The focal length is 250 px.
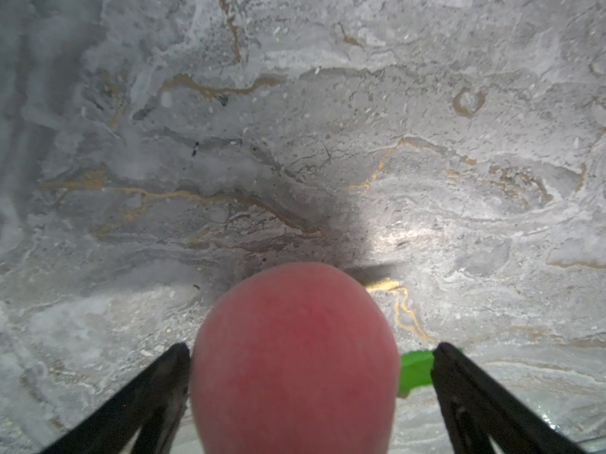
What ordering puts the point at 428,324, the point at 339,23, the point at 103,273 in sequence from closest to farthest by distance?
the point at 339,23, the point at 103,273, the point at 428,324

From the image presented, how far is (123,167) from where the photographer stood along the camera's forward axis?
0.351 feet

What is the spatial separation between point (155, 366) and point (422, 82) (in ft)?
0.456

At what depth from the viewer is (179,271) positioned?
0.410 feet

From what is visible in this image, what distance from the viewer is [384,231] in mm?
124

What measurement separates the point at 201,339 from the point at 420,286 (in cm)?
11.0

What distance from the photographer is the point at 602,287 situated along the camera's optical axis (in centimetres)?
14.7

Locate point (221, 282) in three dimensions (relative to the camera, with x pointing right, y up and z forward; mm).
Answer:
(-40, -25, 128)

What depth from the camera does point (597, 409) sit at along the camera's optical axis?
187 millimetres

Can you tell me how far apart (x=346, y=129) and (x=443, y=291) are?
0.326 feet

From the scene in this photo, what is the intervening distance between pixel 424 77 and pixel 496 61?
0.032 m

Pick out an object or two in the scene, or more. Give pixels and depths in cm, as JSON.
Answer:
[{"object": "marble table", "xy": [349, 117], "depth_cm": 10.5}, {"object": "green leaf", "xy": [414, 371], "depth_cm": 15.4}]

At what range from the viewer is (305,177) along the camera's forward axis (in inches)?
4.43

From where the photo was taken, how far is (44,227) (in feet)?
0.373

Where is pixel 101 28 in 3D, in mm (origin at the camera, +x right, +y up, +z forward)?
(-71, 66, 90)

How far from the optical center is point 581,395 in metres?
0.180

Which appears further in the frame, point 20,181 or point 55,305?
point 55,305

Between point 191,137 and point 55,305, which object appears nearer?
point 191,137
